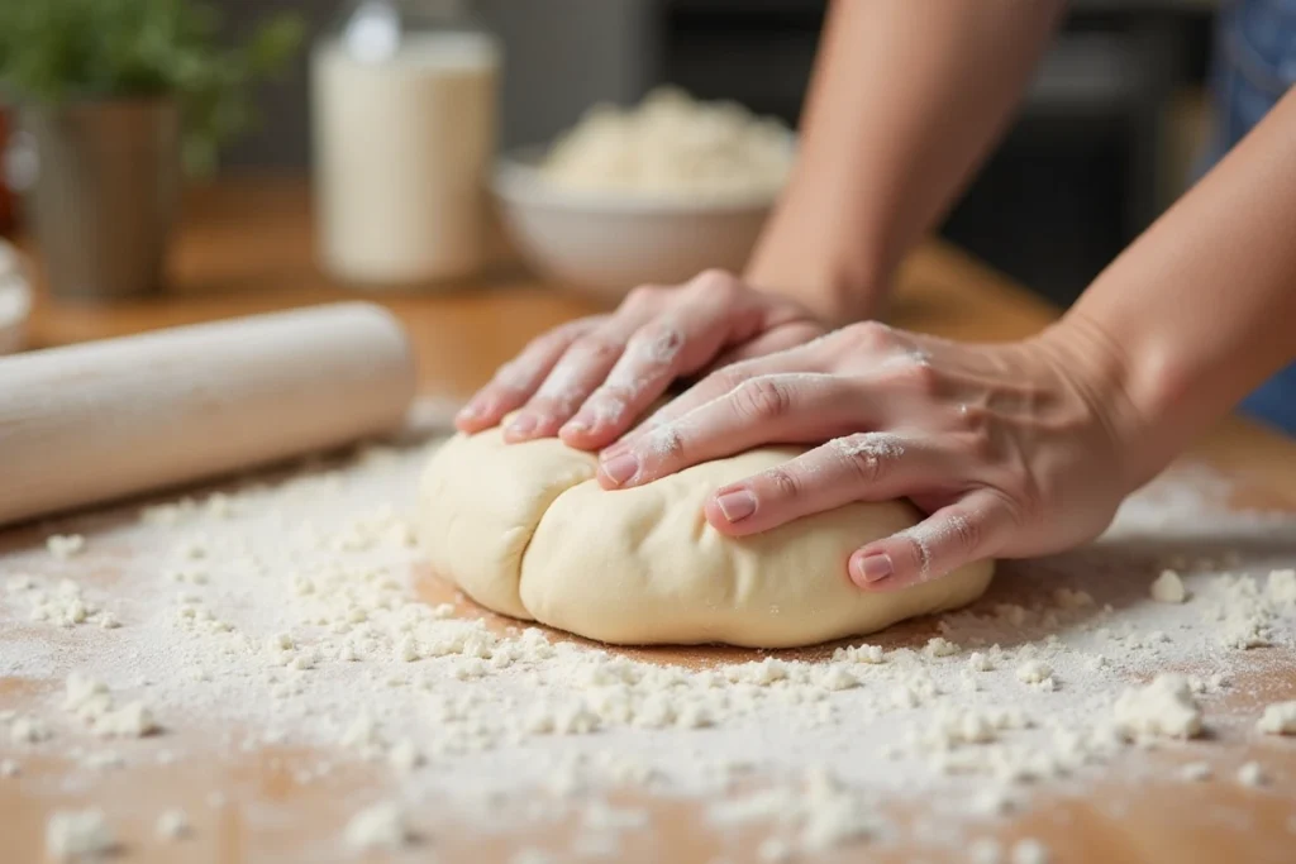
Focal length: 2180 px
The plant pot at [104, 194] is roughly 10.6 centimetres across.
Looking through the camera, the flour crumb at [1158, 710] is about 70.4 centimetres away.
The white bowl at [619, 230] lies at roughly 116.7 centimetres from the camera.
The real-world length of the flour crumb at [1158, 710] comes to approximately 2.7 centimetres.
